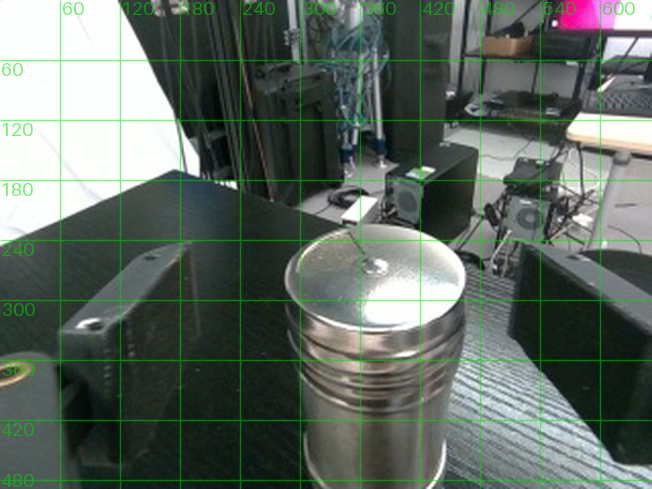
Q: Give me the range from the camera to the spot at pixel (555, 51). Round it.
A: Approximately 2.5 m.
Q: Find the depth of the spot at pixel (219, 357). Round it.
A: Approximately 0.2 m.
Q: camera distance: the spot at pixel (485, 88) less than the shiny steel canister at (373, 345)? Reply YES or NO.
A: NO.
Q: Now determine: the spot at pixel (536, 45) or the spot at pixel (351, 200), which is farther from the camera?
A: The spot at pixel (536, 45).
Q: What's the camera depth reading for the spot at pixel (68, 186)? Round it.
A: Approximately 1.6 m.
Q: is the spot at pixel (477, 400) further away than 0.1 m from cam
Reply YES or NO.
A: YES.
